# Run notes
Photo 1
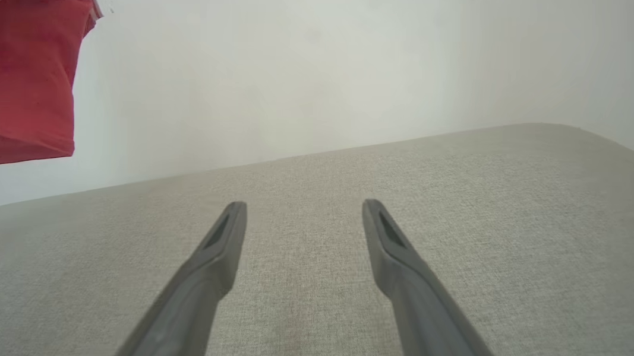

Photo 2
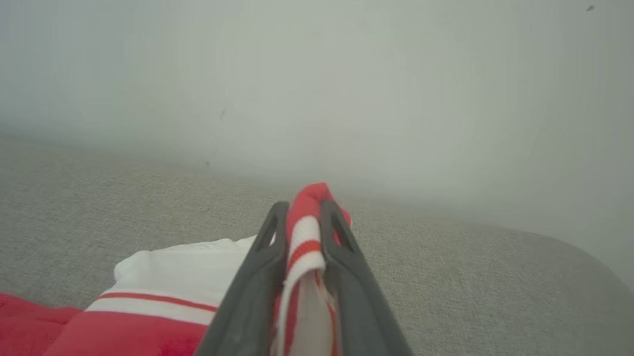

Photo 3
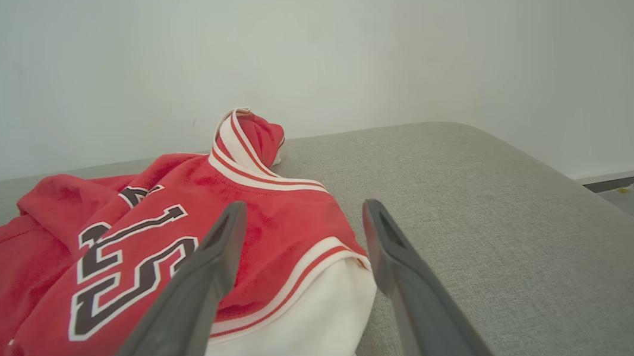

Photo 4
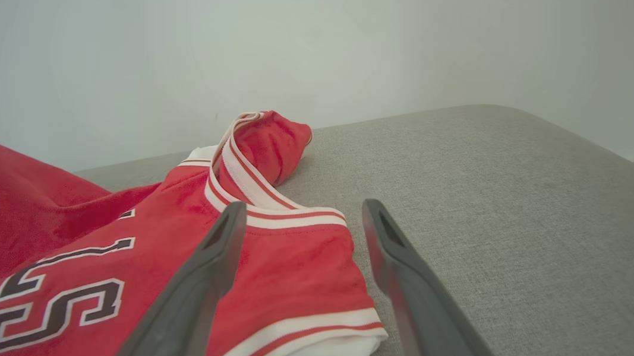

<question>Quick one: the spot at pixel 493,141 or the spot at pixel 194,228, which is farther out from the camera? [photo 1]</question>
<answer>The spot at pixel 493,141.</answer>
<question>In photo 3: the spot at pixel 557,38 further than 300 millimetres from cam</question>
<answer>yes</answer>
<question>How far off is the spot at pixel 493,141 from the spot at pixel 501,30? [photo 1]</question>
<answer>248 millimetres</answer>
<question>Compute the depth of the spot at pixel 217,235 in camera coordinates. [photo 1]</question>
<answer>The spot at pixel 217,235 sits about 95 millimetres away.</answer>
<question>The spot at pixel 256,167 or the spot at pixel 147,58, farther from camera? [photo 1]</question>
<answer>The spot at pixel 147,58, I'd say.</answer>
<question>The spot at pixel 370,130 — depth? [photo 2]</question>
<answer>Roughly 393 millimetres from the viewpoint.</answer>
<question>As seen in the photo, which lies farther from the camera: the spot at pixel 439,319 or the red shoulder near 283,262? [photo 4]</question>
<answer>The red shoulder near 283,262 is deeper.</answer>
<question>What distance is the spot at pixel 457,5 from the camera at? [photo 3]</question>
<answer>Approximately 548 millimetres.</answer>
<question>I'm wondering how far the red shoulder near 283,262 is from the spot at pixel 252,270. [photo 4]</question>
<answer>About 19 millimetres.</answer>
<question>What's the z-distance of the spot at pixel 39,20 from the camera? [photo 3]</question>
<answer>About 477 millimetres.</answer>
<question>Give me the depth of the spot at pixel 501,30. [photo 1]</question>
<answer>Roughly 495 millimetres from the viewpoint.</answer>
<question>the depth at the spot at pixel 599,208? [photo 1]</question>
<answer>Estimated at 227 millimetres.</answer>
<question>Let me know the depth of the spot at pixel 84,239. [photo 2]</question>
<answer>About 222 millimetres from the camera.</answer>
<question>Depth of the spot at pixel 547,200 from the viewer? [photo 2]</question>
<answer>412 millimetres from the camera.</answer>
